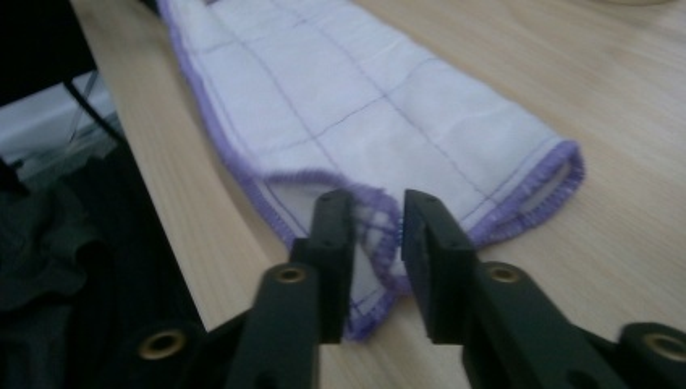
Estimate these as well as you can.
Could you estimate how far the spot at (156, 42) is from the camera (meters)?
0.256
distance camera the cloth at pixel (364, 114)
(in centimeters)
18.3
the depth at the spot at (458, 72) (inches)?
7.4
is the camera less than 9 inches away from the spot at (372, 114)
Yes
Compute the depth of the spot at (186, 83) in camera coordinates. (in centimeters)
22.5
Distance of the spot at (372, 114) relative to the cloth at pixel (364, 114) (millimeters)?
4
